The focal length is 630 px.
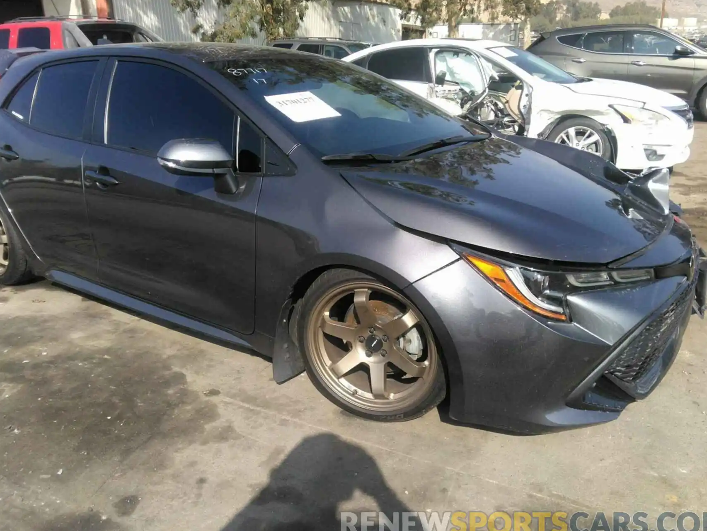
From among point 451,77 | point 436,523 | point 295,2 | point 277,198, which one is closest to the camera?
point 436,523

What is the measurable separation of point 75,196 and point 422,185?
205 cm

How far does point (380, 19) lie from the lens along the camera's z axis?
96.6 feet

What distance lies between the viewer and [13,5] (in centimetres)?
1883

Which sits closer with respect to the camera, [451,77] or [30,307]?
[30,307]

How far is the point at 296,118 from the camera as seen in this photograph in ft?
9.83

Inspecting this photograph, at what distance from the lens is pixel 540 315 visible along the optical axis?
7.71 feet

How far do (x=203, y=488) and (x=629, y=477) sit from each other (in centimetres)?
169

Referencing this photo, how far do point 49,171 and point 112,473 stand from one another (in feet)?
6.33

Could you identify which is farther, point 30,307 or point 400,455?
point 30,307

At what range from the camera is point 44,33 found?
351 inches

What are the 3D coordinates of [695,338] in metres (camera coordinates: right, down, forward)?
(1.93, 0.41, 3.55)

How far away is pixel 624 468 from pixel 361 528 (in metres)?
1.11

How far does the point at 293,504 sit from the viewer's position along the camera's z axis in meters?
2.41

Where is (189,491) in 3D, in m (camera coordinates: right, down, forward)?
(-0.65, 0.89, 2.48)

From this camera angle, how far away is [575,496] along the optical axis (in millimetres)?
2411

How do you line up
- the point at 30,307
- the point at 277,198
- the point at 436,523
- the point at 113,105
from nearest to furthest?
the point at 436,523 < the point at 277,198 < the point at 113,105 < the point at 30,307

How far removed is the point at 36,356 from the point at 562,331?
2.85 m

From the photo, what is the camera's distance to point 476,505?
93.7 inches

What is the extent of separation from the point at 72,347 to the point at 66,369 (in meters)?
0.28

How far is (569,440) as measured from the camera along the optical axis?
2739 millimetres

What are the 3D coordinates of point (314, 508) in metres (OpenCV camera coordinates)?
(-0.15, 0.92, 2.39)

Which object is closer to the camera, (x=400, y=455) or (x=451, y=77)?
(x=400, y=455)
